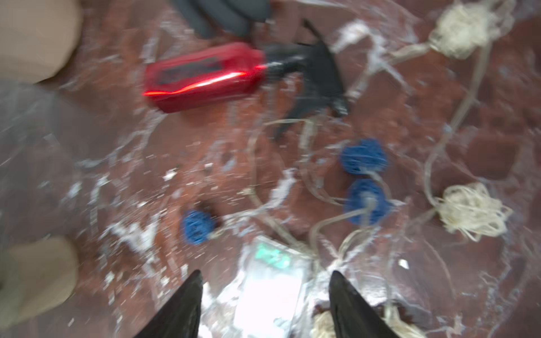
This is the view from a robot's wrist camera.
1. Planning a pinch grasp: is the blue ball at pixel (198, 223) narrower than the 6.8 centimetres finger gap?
Yes
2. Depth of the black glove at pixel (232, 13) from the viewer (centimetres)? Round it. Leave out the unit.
20
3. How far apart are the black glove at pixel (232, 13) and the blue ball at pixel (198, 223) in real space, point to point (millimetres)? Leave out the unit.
202
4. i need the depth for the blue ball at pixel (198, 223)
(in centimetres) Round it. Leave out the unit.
19
